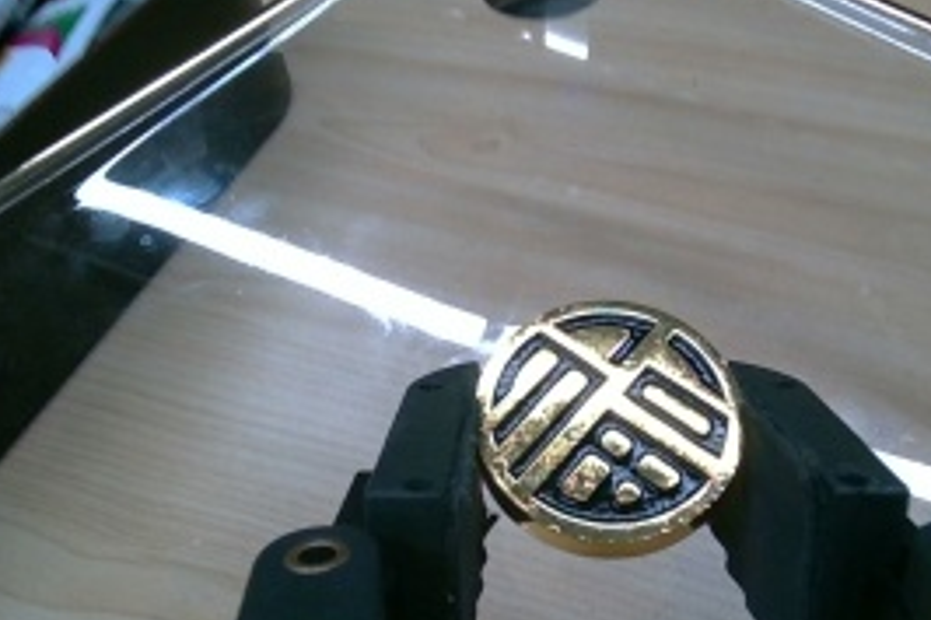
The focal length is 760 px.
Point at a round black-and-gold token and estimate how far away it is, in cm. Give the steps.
Pixel: (610, 422)
Opposite edges: (602, 302), (617, 554)
Size in the image = √((617 - 602)² + (554 - 302)²) = 252 px
Physical size ≈ 3.2 cm
Distance from the camera = focal length · physical size / size in the image = 760 · 3.2 / 252 = 9.7 cm
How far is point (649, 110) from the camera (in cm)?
26.2
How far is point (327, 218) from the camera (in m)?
0.242
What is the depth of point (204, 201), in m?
0.244
